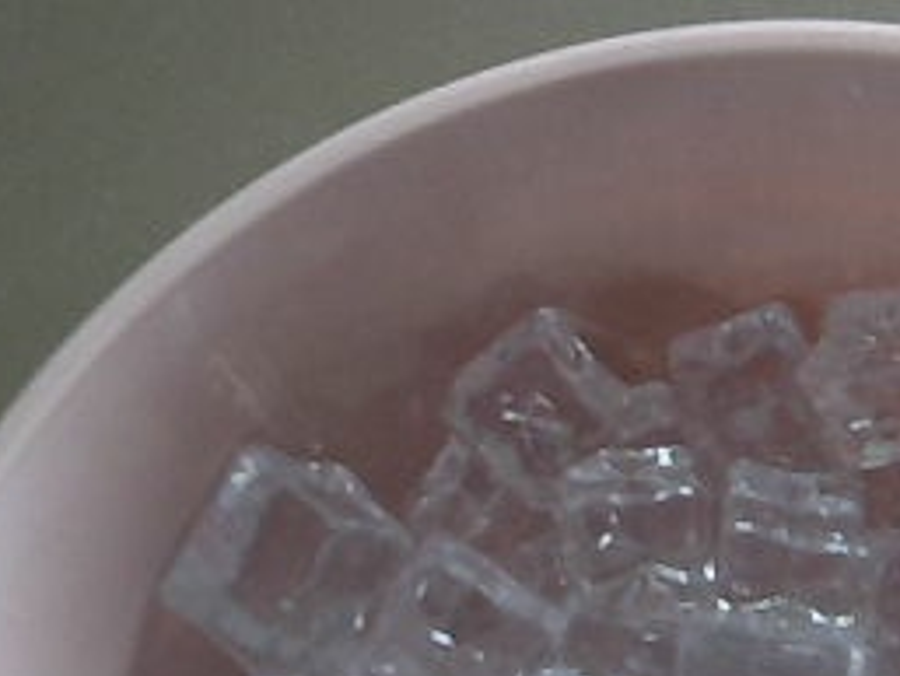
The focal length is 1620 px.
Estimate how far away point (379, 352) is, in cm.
21.4
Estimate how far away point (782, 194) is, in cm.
19.7
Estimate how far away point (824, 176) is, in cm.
19.3
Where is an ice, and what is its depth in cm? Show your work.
Location: (288, 558)
Opposite edges: (231, 651), (345, 470)
Size in the image = sqrt((345 - 231)^2 + (651 - 470)^2) = 214 px
Physical size ≈ 2.9 cm
Depth = focal length * physical size / size in the image = 1620 * 2.9 / 214 = 22.0 cm
